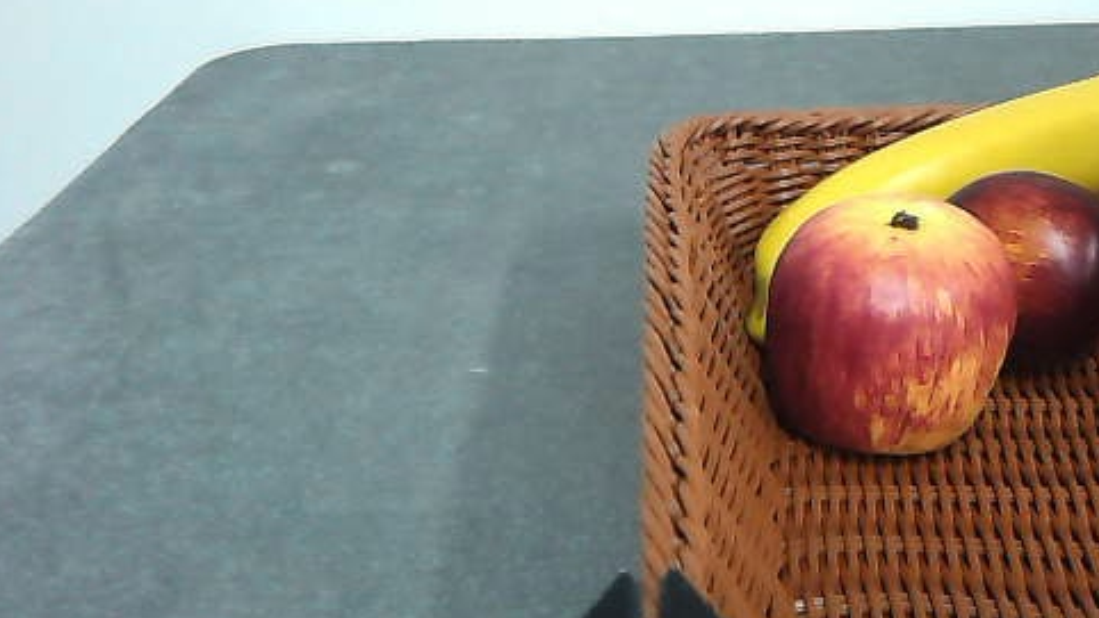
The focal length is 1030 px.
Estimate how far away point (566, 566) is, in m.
0.29
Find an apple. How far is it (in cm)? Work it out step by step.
Location: (1061, 233)
Edge pixels: (1021, 172), (1088, 349)
Size in pixels = √((1088 - 1021)² + (349 - 172)²) = 189 px
Physical size ≈ 6.2 cm
Distance from the camera = focal length · physical size / size in pixels = 1030 · 6.2 / 189 = 33.8 cm
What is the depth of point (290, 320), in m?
0.41
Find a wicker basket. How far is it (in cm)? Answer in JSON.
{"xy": [1081, 614], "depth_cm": 26.2}
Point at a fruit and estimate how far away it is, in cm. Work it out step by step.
Location: (894, 309)
Edge pixels: (871, 453), (908, 198)
Size in pixels = √((908 - 871)² + (453 - 198)²) = 258 px
Physical size ≈ 7.5 cm
Distance from the camera = focal length · physical size / size in pixels = 1030 · 7.5 / 258 = 29.9 cm
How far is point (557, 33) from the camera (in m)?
0.72
